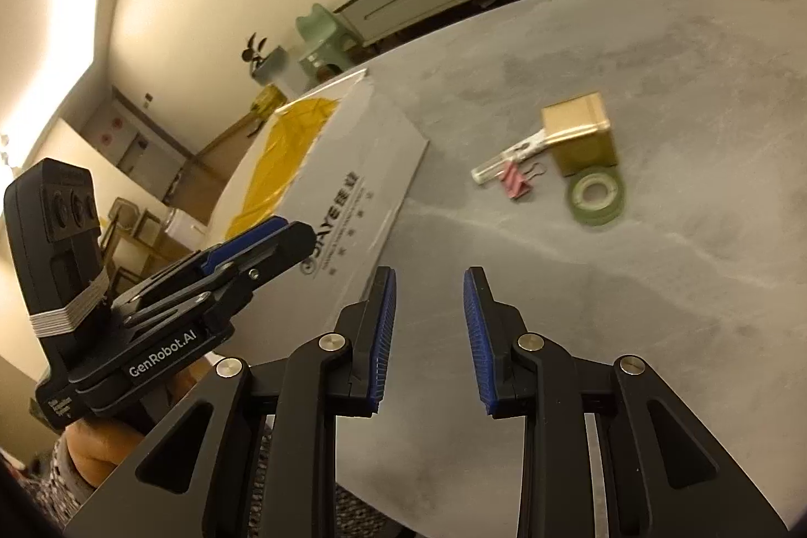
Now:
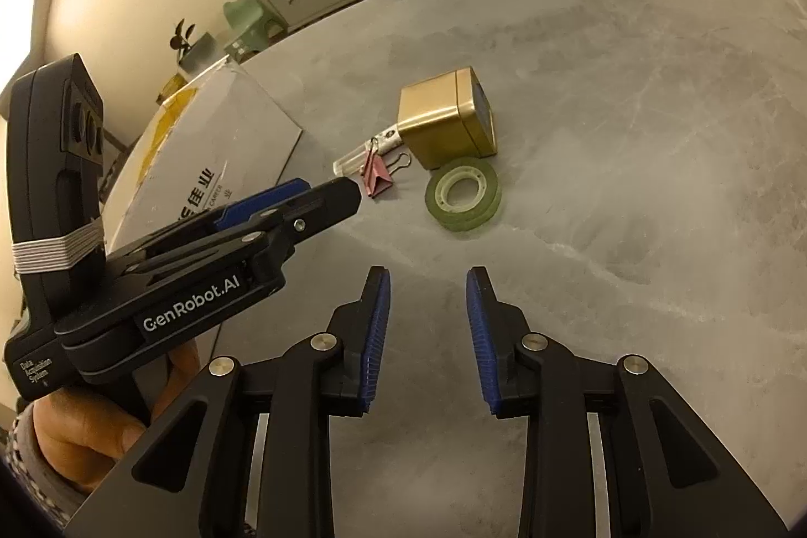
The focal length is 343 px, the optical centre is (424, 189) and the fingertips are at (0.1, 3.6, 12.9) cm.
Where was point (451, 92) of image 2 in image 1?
[587, 112]
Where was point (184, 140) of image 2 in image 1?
[331, 144]
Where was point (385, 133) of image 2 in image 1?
[520, 144]
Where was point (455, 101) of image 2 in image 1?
[592, 120]
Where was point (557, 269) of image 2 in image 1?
[670, 252]
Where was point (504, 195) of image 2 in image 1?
[627, 196]
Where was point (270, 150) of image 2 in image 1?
[402, 158]
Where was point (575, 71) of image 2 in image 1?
[671, 94]
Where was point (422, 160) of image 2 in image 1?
[561, 168]
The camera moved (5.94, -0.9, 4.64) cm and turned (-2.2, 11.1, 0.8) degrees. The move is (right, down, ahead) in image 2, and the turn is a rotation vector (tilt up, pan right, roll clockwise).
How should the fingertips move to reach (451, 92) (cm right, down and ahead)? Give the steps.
In image 1: (587, 112)
Lens distortion: too large to triangulate
Depth by eye ≈ 20.5 cm
Right of the camera ≈ 1.7 cm
Down from the camera ≈ -6.0 cm
From the fingertips = (right, down, depth) - fingertips = (1.7, -6.0, 20.5) - (0.1, 3.6, 12.9) = (1.6, -9.6, 7.6) cm
Would closing now pinch that exact spot? no
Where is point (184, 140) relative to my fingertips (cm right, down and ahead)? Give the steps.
In image 1: (331, 144)
Lens distortion: too large to triangulate
Depth by eye ≈ 23.4 cm
Right of the camera ≈ -20.1 cm
Down from the camera ≈ -4.1 cm
From the fingertips = (right, down, depth) - fingertips = (-20.1, -4.1, 23.4) - (0.1, 3.6, 12.9) = (-20.2, -7.7, 10.5) cm
Would closing now pinch that exact spot? no
